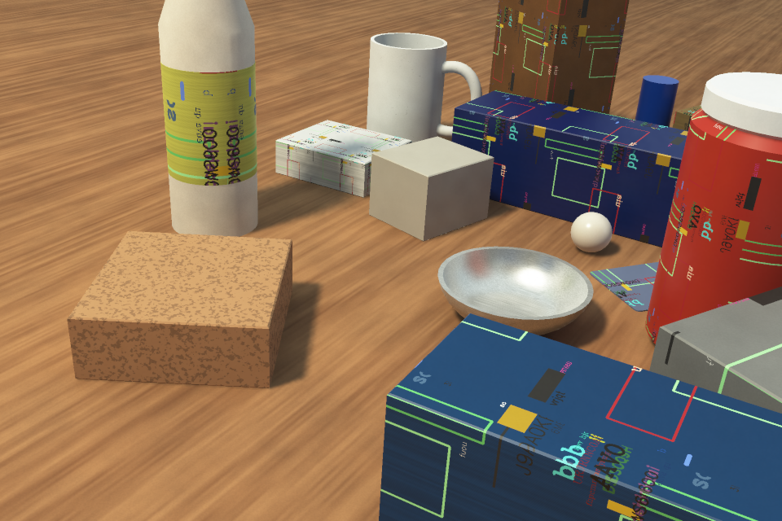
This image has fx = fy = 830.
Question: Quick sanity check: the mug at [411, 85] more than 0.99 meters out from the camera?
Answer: no

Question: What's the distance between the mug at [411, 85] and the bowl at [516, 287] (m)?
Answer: 0.253

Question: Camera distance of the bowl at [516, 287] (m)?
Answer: 0.516

